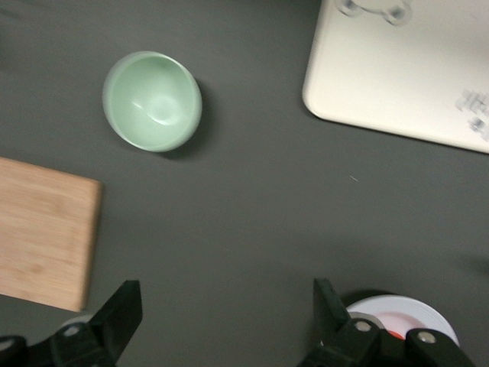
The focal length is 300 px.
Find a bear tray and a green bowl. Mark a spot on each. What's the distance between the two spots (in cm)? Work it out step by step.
Bear tray: pixel (404, 69), depth ≈ 44.1 cm
Green bowl: pixel (153, 100), depth ≈ 46.0 cm
Offset across the image ≈ 38.5 cm
Depth offset = 46.0 − 44.1 = 1.9 cm
Total distance = √(offset across the image² + depth offset²) = √(38.5² + 1.9²) = 38.5 cm
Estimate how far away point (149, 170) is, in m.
0.490
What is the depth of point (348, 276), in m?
0.498
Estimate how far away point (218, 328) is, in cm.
52.5
